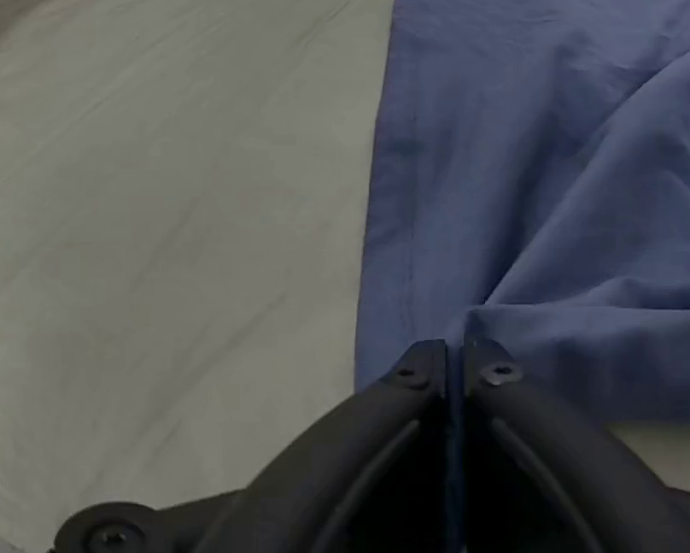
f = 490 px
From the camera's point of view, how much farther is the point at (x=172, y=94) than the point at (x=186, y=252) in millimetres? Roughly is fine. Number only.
69
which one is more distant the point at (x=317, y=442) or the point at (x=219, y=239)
point at (x=219, y=239)
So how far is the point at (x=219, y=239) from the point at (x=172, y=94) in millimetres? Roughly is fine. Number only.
122
